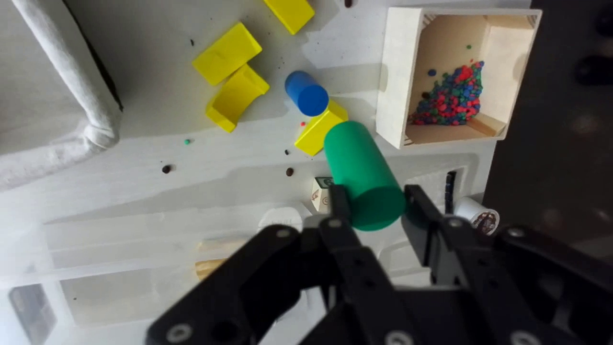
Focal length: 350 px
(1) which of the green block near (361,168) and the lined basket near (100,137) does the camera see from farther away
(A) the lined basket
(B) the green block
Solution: A
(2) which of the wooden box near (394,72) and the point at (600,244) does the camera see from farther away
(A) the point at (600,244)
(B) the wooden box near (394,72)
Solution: A
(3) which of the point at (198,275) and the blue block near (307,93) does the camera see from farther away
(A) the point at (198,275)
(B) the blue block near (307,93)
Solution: A
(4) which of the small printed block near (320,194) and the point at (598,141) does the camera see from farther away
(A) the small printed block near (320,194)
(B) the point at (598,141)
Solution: B
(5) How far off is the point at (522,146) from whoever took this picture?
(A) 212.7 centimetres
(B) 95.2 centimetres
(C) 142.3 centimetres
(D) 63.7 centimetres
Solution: C
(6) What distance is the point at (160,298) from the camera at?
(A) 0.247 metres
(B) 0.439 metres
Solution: B
